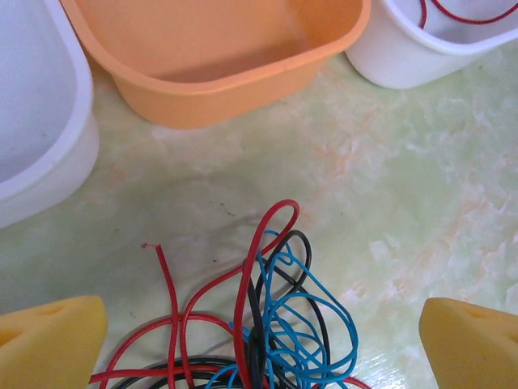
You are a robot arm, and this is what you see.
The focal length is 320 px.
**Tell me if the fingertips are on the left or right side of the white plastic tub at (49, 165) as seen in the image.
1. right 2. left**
1

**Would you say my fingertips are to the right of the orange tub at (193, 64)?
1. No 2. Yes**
2

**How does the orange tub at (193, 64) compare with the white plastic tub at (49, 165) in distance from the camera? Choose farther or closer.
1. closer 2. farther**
2

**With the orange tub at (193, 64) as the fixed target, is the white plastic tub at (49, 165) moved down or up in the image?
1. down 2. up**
2

